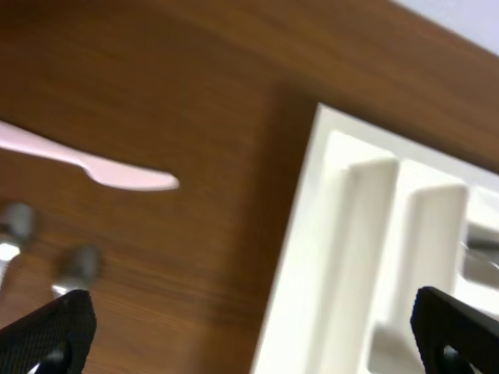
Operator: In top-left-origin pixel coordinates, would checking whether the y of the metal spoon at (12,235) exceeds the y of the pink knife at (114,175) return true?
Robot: yes
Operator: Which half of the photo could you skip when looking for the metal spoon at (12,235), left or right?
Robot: right
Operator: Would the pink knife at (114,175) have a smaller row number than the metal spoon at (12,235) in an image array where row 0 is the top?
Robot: yes
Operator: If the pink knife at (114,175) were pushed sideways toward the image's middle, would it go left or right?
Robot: right
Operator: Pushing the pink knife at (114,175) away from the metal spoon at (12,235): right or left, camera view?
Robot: right
